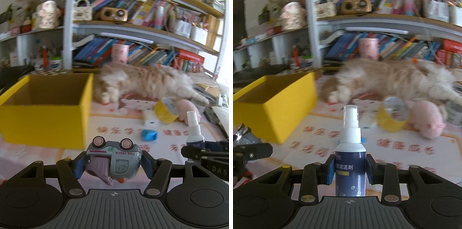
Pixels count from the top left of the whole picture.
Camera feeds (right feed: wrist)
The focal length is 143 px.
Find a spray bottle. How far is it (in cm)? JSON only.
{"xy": [351, 153], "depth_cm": 12.0}
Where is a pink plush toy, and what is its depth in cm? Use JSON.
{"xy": [428, 119], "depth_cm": 28.5}
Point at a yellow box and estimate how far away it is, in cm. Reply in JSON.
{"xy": [279, 103], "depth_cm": 29.4}
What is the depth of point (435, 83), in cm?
40.9
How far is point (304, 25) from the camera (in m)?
0.660
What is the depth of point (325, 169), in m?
0.099
